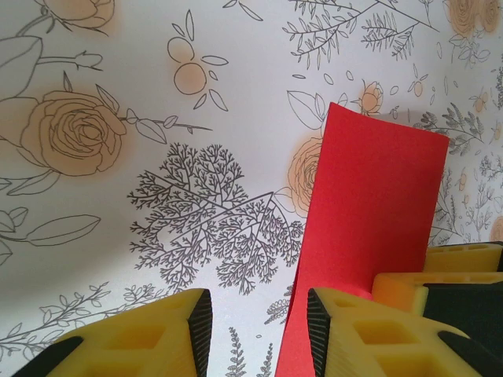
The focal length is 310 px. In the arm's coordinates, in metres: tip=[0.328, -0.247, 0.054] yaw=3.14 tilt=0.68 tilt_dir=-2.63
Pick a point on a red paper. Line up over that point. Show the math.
Red paper: pixel (380, 173)
Where the gripper would land: (204, 262)
Offset right in the picture ≈ 0.105 m
Offset up in the picture ≈ 0.031 m
Picture right, in the arm's axes = (cos(yaw), sin(yaw)) = (cos(3.14), sin(3.14)) = (-1.000, 0.002)
Picture up, in the arm's axes = (-sin(yaw), cos(yaw)) = (-0.002, -1.000)
Move = offset right · picture right + offset up · picture up = 0.105 · (-1.000, 0.002) + 0.031 · (-0.002, -1.000) = (-0.105, -0.031) m
New position = tip + move = (0.328, -0.247) + (-0.105, -0.031) = (0.223, -0.278) m
Distance to move = √((-0.105)² + (-0.031)²) = 0.109 m
Lined up before moving (within 0.02 m)? 0.109 ≥ 0.02, so no
